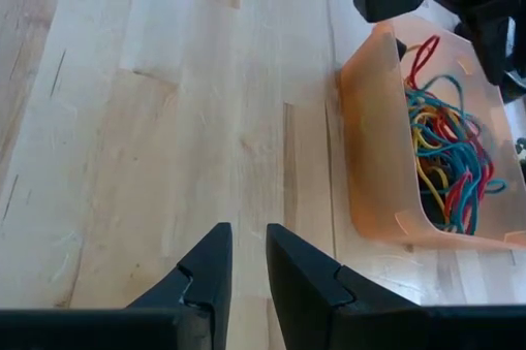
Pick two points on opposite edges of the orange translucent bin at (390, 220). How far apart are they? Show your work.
Physical span ≈ 13.9 cm
Opposite edges: (345, 142), (509, 128)
Span in the image = √((509 − 345)² + (142 − 128)²) = 165 px
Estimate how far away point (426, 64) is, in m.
0.320
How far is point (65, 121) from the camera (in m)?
0.204
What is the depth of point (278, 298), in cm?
9.3
